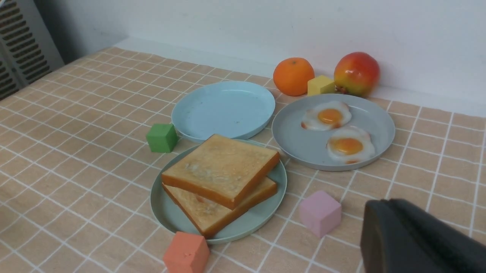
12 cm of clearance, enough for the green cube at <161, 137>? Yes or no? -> yes
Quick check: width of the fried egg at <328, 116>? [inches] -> 3.4
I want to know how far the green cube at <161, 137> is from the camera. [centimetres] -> 54.2
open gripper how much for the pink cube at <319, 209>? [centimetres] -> 4.8
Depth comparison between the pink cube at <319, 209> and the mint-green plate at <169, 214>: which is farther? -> mint-green plate
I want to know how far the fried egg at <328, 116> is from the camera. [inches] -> 22.6
